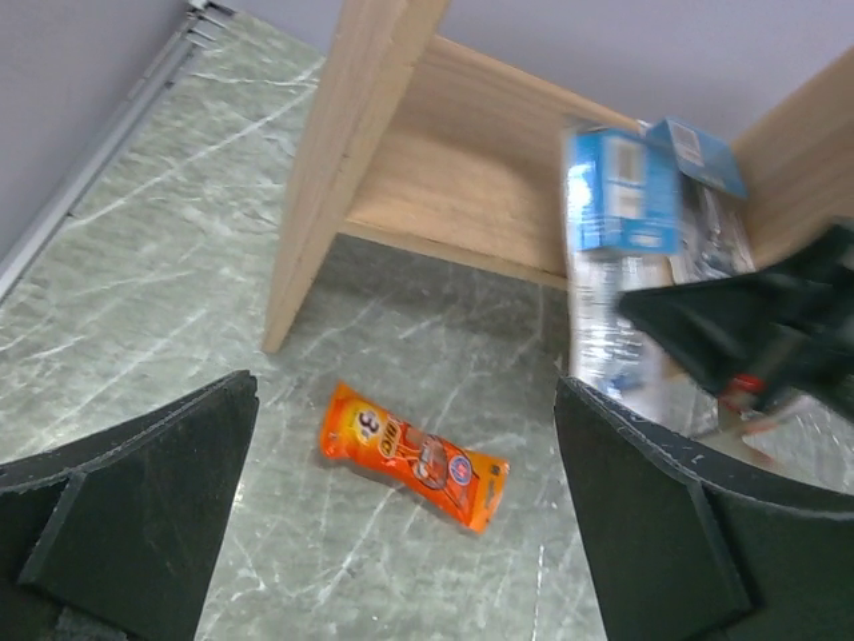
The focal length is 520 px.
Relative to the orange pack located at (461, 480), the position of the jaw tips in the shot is higher.
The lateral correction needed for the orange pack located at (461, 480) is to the right.
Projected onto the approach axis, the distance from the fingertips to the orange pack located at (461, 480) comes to 0.110 m.
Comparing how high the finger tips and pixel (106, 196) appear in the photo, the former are lower.
